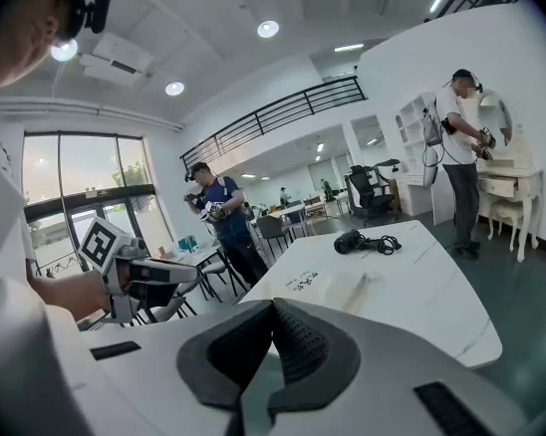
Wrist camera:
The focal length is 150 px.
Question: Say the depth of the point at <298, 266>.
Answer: 0.63 m.

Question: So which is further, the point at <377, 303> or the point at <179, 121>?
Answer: The point at <179, 121>.

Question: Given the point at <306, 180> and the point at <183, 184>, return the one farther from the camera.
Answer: The point at <306, 180>.

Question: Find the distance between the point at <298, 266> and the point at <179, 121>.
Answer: 6.65 m.

